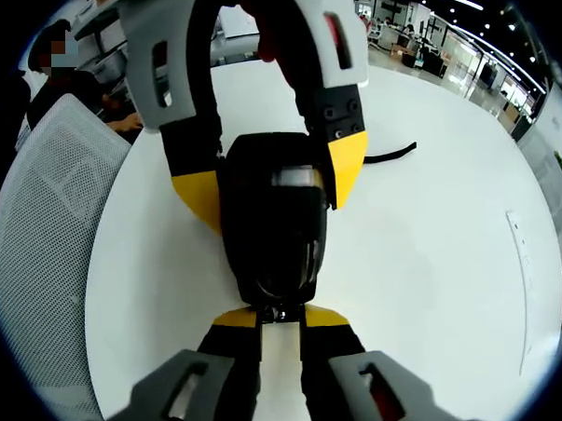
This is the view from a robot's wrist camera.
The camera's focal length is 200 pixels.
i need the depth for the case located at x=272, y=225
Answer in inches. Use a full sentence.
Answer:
The estimated depth of the case located at x=272, y=225 from the camera is 3.2 in.
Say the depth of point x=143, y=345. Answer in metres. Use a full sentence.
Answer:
Measured from the camera, point x=143, y=345 is 0.104 m away.
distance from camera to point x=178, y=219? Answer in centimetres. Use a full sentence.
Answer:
Along the camera's viewing axis, point x=178, y=219 is 16.2 cm out.
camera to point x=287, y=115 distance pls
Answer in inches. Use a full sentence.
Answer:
Point x=287, y=115 is at a depth of 9.2 in.
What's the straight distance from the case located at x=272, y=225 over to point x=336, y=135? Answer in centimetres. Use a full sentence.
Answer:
The Euclidean distance from the case located at x=272, y=225 to point x=336, y=135 measures 5.2 cm.
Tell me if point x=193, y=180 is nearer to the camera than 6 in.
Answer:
yes
